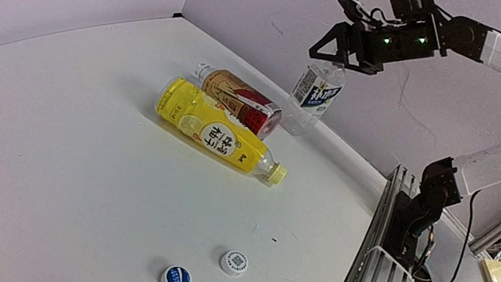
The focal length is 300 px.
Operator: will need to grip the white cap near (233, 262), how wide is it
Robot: 0.03 meters
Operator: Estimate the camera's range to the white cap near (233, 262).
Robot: 0.33 meters
